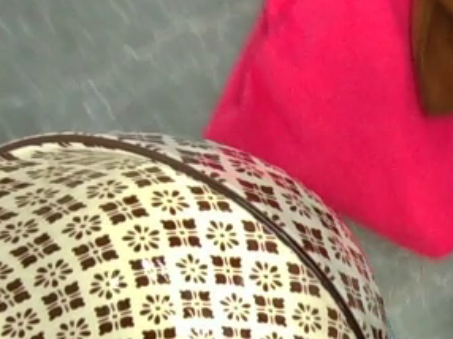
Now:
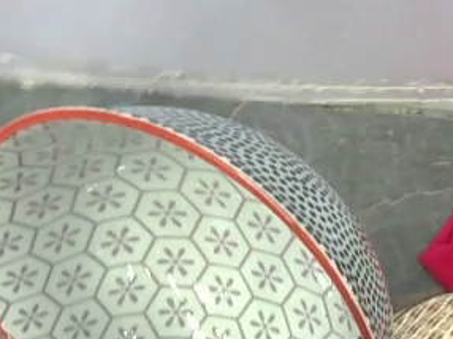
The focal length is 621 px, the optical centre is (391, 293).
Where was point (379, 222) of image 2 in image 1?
[128, 92]
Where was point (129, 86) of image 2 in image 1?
out of view
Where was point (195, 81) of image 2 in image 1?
out of view
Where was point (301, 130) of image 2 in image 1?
out of view
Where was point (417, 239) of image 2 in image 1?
[194, 106]
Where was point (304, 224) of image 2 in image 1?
moved
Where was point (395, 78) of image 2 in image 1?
out of view
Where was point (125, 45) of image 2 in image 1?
out of view
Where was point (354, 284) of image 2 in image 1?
moved
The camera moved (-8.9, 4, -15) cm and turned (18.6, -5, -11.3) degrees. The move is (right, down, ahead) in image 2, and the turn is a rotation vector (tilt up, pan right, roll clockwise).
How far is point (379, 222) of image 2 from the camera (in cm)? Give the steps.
Match in image 1: (128, 92)
Lens distortion: small
Without the rotation = (128, 92) rotated by (-18.6, 5, 11.3) degrees = (224, 264)
Parallax in x = 224 - 379 = -155 px
Pixels from centre = 224 - 391 = -167 px
Depth = (focal length * move right - pixels from centre * move ahead) / parallax = (621 * (-8.9) - (-167) * (-15)) / (-155) = (-5526.9 - 2505) / (-155) = -8031.9 / (-155) = 51.8 cm
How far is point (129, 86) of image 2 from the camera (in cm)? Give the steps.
Match in image 1: out of view, so can't triangulate
Estimated depth ~ 48.8 cm
